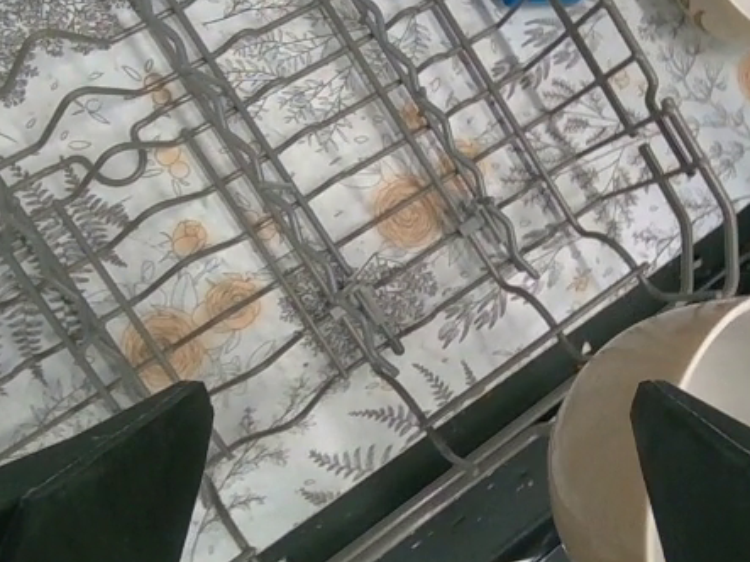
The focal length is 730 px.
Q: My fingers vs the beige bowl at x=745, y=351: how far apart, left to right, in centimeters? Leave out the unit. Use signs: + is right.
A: +10.5
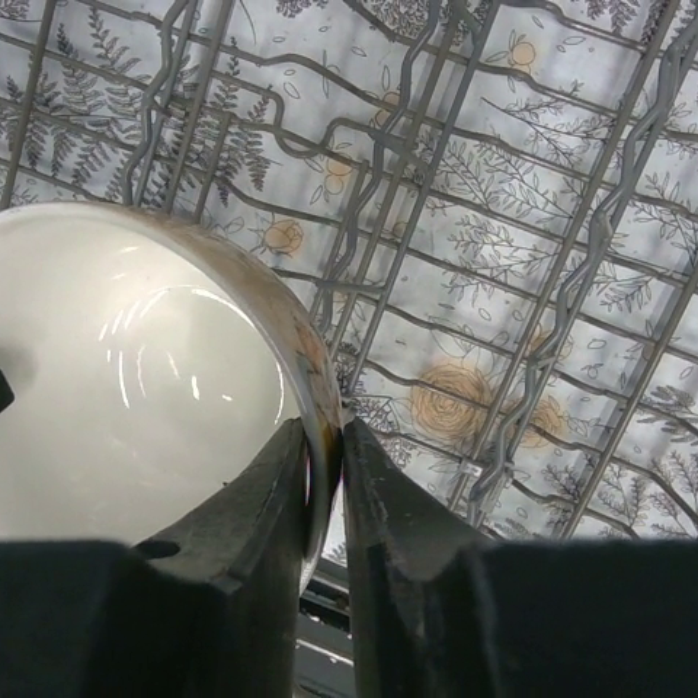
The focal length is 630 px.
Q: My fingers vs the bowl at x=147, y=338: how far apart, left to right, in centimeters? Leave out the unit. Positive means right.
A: -5.3
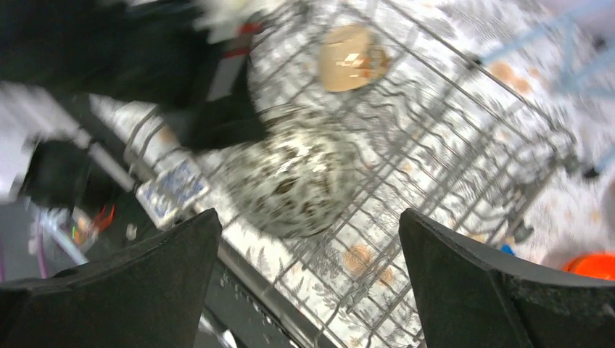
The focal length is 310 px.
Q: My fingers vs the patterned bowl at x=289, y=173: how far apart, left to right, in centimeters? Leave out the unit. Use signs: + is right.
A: -1.9
